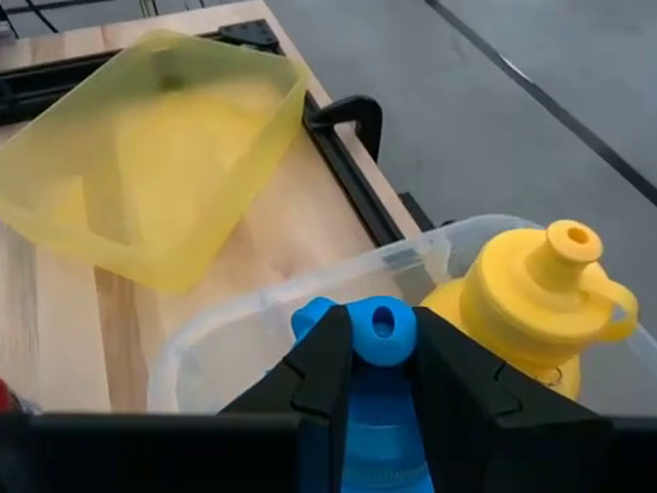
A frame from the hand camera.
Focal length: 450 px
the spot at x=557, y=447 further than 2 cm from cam Yes.
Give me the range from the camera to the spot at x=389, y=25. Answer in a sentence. The spot at x=389, y=25 has a depth from the camera of 236.5 cm.
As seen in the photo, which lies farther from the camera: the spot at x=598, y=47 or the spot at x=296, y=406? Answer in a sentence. Measured from the camera, the farther of the spot at x=598, y=47 and the spot at x=296, y=406 is the spot at x=598, y=47.
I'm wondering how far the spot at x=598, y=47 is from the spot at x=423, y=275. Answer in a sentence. The real-world distance between the spot at x=423, y=275 and the spot at x=598, y=47 is approximately 268.4 cm.
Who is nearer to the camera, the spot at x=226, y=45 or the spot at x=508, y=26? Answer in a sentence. The nearer to the camera, of the spot at x=226, y=45 and the spot at x=508, y=26, is the spot at x=226, y=45.
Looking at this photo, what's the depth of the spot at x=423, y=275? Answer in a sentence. The distance between the lens and the spot at x=423, y=275 is 20.4 cm.
